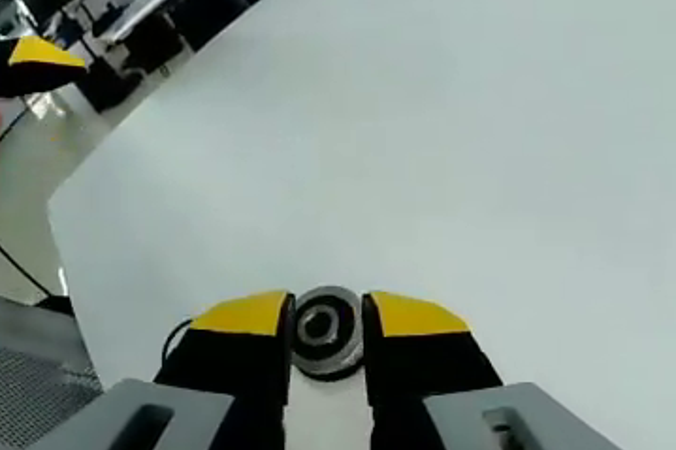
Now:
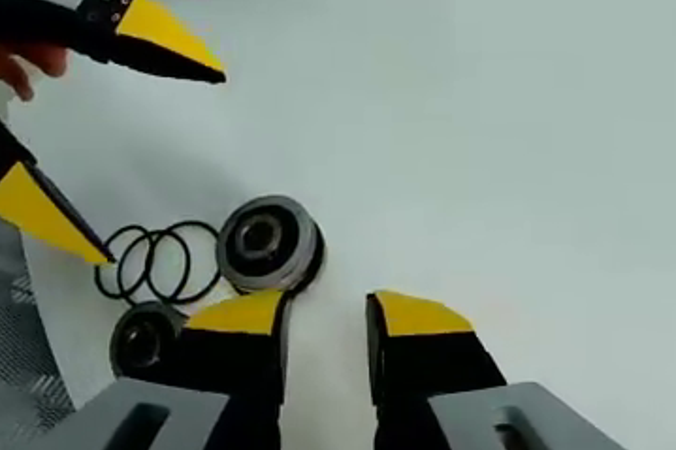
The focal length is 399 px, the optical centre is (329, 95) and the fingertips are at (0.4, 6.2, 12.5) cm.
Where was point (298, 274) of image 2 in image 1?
[357, 354]
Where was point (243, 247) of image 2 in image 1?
[306, 336]
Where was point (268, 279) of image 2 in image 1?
[329, 361]
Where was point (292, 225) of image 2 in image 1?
[347, 311]
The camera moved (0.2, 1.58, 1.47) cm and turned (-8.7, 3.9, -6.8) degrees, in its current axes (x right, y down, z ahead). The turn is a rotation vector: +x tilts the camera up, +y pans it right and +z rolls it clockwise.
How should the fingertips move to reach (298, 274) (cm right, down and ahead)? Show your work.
In image 1: (357, 354)
Lens distortion: too large to triangulate
Depth by eye: about 13.6 cm
Right of the camera: about -1.1 cm
Down from the camera: about 6.6 cm
From the fingertips = (right, down, depth) - fingertips = (-1.1, 6.6, 13.6) - (0.4, 6.2, 12.5) = (-1.5, 0.4, 1.1) cm
Is that point where the fingertips would close? maybe
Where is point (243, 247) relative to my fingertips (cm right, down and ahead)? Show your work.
In image 1: (306, 336)
Lens distortion: too large to triangulate
Depth by eye: about 14.4 cm
Right of the camera: about -3.3 cm
Down from the camera: about 5.9 cm
From the fingertips = (right, down, depth) - fingertips = (-3.3, 5.9, 14.4) - (0.4, 6.2, 12.5) = (-3.7, -0.3, 1.9) cm
Is that point where the fingertips would close? no
